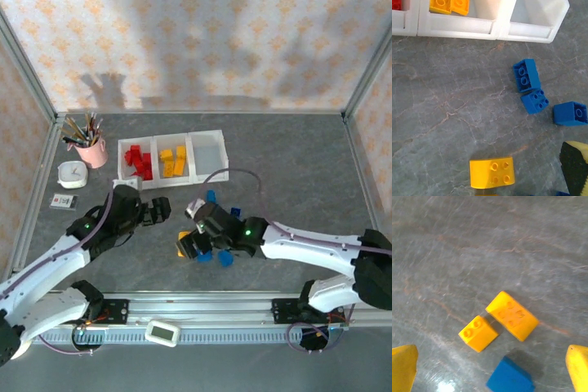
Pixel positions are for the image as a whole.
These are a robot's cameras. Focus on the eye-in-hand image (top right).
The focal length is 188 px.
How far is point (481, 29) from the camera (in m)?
0.265
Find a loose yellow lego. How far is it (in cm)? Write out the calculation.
Pixel: (492, 172)
Opposite edges: (470, 175), (514, 171)
Span in pixels = sqrt((514 - 470)^2 + (175 - 171)^2) = 44 px
True span: about 5.9 cm
Depth = focal length * true span / span in pixels = 188 * 5.9 / 44 = 25.2 cm
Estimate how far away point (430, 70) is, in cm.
25.8
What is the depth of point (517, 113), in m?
0.297
